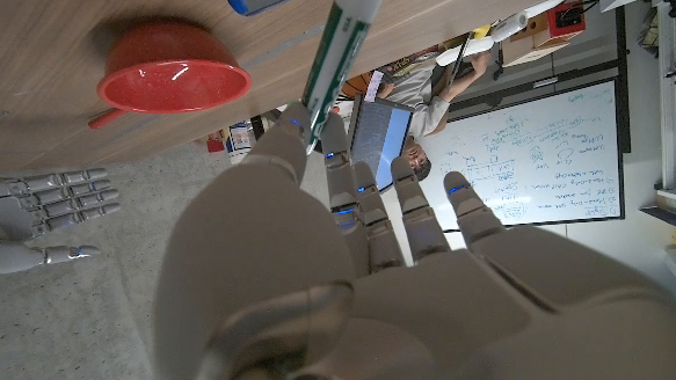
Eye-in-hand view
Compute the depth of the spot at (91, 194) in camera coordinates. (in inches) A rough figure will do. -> About 16 inches.
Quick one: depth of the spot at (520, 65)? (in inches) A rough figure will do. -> About 69 inches.
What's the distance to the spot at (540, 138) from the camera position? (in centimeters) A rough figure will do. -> About 172 centimeters.
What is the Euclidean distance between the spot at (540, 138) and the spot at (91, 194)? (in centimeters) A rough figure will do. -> About 217 centimeters.
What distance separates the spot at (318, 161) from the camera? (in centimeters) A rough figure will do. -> About 232 centimeters.
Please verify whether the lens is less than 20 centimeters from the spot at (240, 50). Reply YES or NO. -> NO.
